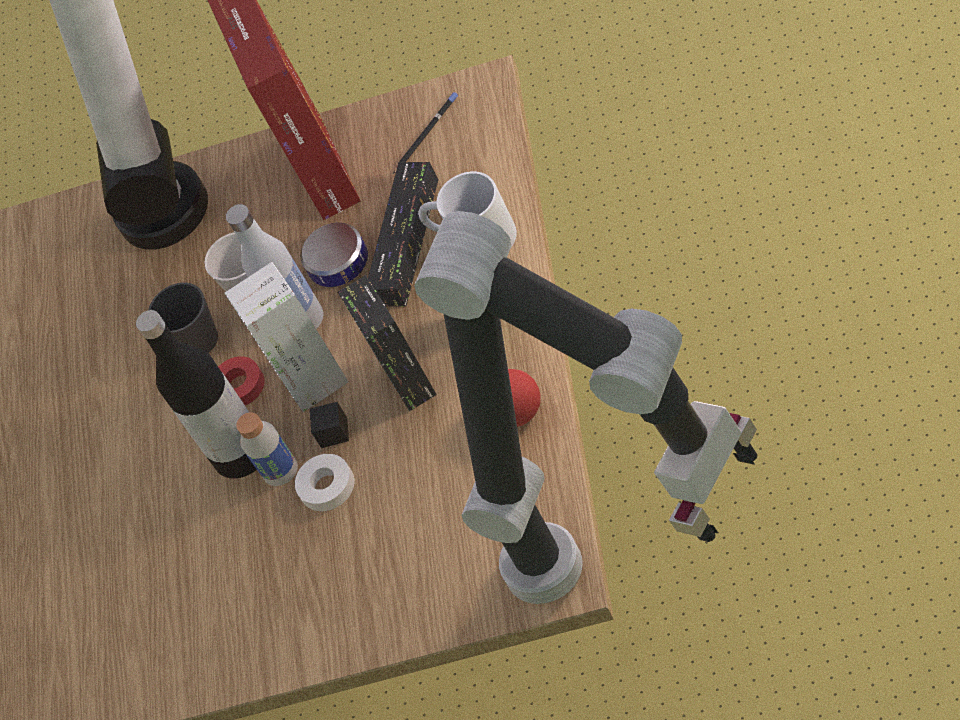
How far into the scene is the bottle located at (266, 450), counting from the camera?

3.30 metres.

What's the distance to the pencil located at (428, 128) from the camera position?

3.61 metres.

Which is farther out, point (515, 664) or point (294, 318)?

Point (515, 664).

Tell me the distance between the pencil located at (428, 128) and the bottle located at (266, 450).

0.56 metres.

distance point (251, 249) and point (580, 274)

1.01 metres.

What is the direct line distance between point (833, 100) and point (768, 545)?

0.82 metres.

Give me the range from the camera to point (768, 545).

3.89 metres.

